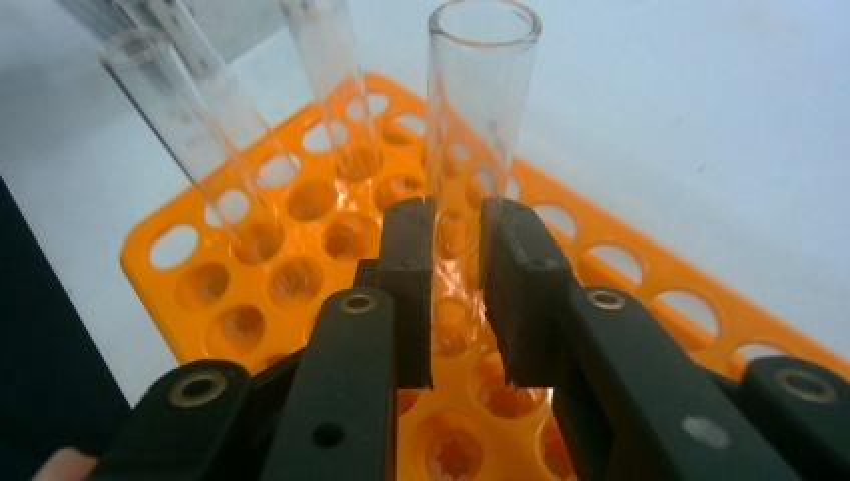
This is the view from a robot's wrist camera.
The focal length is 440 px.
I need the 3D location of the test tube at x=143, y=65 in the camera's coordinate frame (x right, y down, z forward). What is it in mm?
-61, -38, 94

